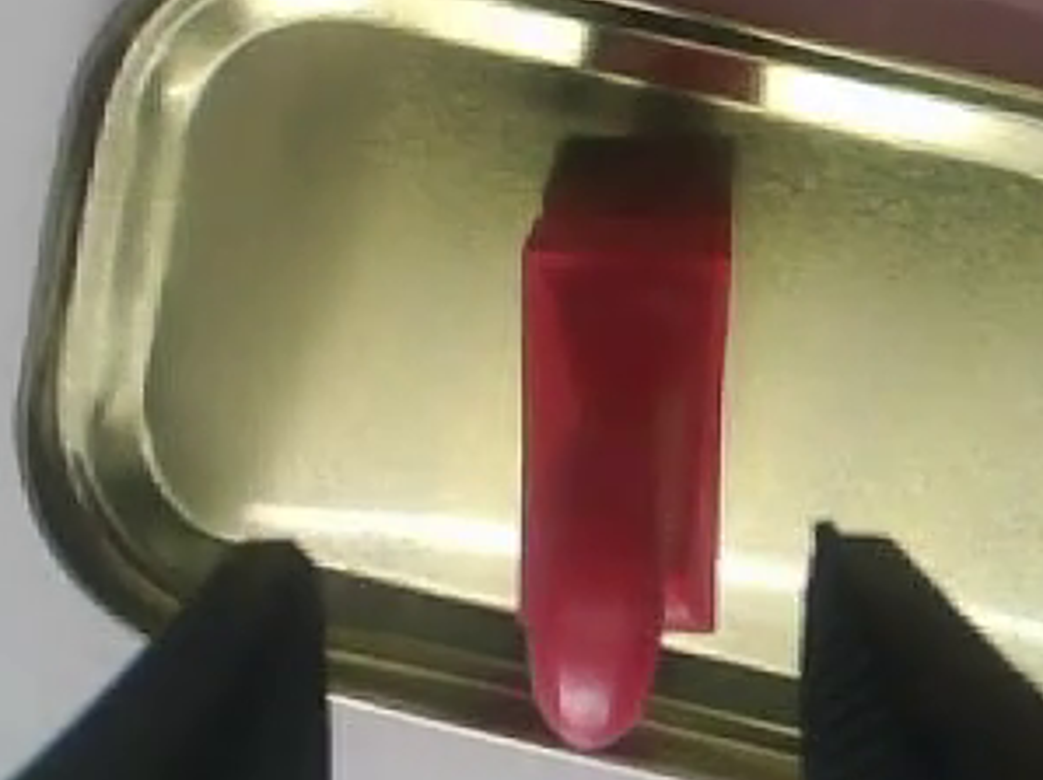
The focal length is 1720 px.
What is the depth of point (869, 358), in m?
0.192
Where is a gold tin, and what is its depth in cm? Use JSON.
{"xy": [82, 327], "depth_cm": 19.4}
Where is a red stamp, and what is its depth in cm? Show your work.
Position in the image: (631, 365)
Edge pixels: (523, 440), (719, 440)
Size in pixels = 719 - 523 = 196 px
Physical size ≈ 1.9 cm
Depth = focal length × physical size / size in pixels = 1720 × 1.9 / 196 = 16.7 cm
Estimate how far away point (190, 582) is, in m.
0.202
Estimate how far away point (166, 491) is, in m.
0.202
